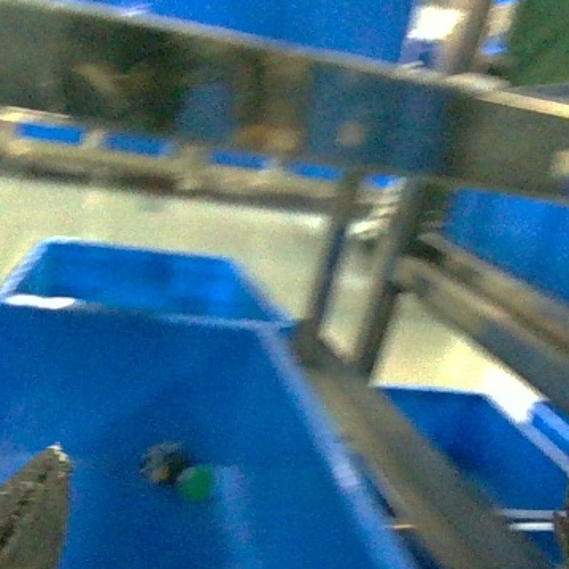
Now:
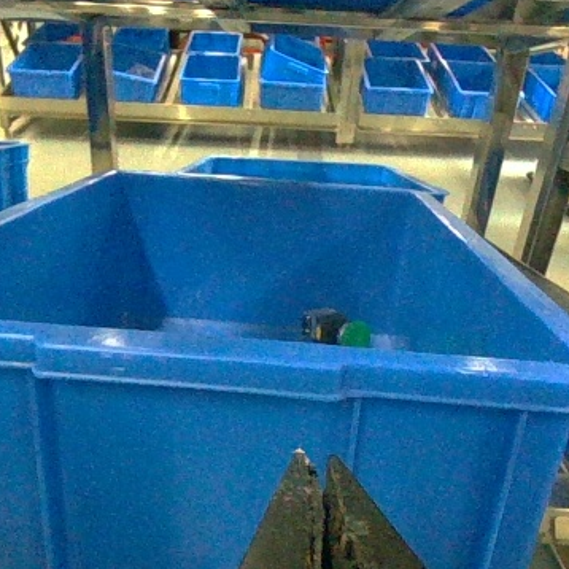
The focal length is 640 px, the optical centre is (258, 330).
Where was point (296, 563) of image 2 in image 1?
on the gripper
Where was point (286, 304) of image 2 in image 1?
[126, 436]
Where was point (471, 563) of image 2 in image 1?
out of view
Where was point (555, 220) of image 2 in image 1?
[386, 323]
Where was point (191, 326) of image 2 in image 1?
[18, 460]
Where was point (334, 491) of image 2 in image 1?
on the gripper
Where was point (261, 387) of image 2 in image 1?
out of view
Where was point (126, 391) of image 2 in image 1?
out of view
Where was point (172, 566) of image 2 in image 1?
out of view
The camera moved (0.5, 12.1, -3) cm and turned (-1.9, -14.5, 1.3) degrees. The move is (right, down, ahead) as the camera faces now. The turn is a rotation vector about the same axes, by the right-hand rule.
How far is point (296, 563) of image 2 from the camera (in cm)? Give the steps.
Match in image 1: it moves with the camera, so can't triangulate
Depth: about 7.5 cm
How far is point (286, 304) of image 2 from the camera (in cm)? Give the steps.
Match in image 1: (126, 436)
Lens distortion: small
With the camera's turn undone = (126, 436) rotated by (1.9, 14.5, -1.3) degrees = (292, 413)
Shift in y = 413 - 304 = 109 px
Pixels from centre = 413 - 330 = 83 px
Depth = (focal length * move down - pixels from centre * move ahead) / shift = (640 * 12.1 - 83 * (-3)) / 109 = (7744 - (-249)) / 109 = 7993 / 109 = 73.3 cm
